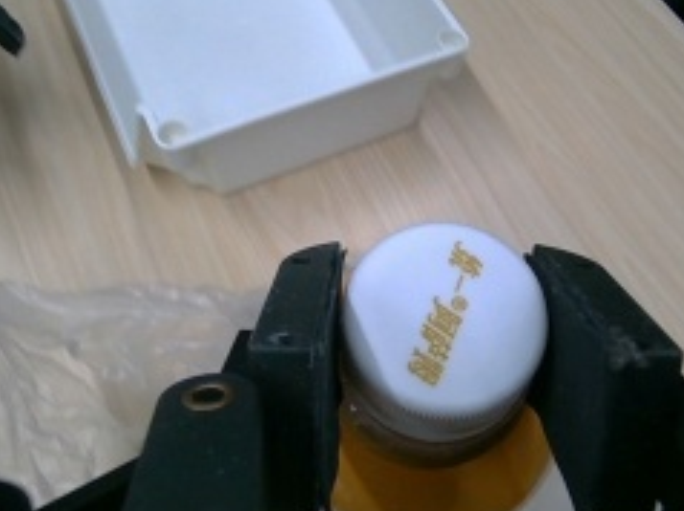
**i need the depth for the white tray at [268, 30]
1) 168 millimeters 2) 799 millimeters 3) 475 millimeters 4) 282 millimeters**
3)

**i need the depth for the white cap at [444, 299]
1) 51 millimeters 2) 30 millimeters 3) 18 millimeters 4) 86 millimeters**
4)

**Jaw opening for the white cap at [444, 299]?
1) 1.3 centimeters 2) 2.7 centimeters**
2)

